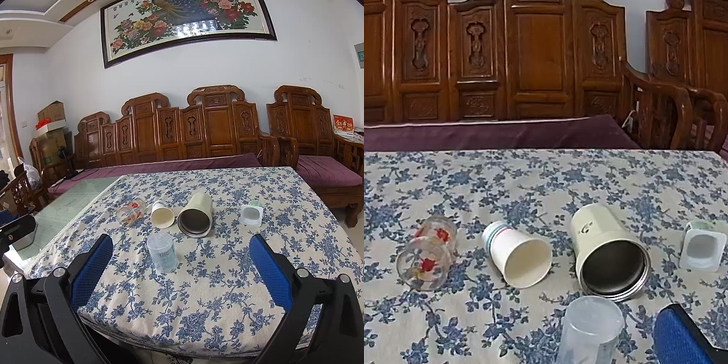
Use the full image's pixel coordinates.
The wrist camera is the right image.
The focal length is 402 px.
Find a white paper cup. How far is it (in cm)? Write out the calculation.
Location: (518, 254)
Endpoints: (484, 246), (550, 270)
Apparent size = sqrt((550 - 484)**2 + (270 - 246)**2) = 70 px
Real size ~ 9.3 cm
Distance from the camera = focal length * real size / apparent size = 402 * 9.3 / 70 = 53.4 cm
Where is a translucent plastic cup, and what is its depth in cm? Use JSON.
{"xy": [588, 340], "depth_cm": 33.5}
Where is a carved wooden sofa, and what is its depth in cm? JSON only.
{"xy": [430, 68], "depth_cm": 149.3}
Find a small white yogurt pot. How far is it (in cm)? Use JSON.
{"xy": [702, 246], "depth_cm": 51.6}
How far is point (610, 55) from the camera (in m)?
1.475
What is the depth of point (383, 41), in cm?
146.3
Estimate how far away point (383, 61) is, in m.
1.482
